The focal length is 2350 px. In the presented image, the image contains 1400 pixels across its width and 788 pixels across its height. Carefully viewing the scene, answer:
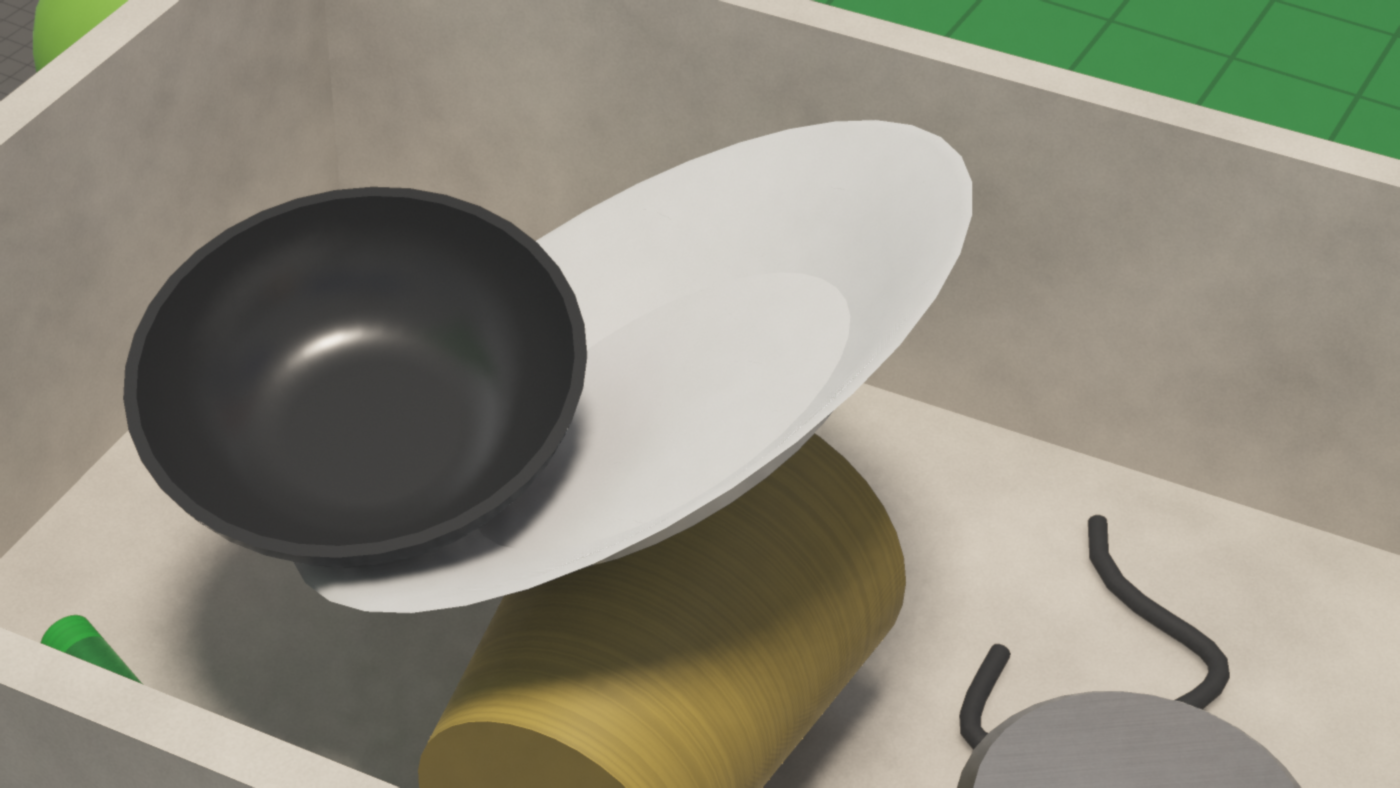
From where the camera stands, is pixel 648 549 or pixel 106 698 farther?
pixel 648 549

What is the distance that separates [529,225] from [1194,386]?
0.685 feet

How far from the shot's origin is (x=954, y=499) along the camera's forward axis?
0.67 m

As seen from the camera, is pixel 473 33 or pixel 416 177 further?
pixel 416 177

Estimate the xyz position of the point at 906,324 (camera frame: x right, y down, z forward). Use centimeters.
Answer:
(4.2, -1.4, 48.3)

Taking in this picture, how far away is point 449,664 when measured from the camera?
611 millimetres

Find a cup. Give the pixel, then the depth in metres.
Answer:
(683, 646), 0.513 metres

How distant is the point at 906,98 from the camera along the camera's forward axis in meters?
0.63

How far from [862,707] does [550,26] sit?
8.46 inches

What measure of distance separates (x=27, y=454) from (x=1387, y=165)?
14.31 inches

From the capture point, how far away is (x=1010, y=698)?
1.996ft

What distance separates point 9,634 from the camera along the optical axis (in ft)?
1.49

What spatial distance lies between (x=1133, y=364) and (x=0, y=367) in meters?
0.30

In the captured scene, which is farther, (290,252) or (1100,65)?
(1100,65)

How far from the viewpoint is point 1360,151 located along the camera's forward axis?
59.7cm

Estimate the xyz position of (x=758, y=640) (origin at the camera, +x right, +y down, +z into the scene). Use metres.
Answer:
(0.013, 0.055, 0.524)

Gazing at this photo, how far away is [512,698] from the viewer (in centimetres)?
50.2

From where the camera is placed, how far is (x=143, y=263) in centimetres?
65.5
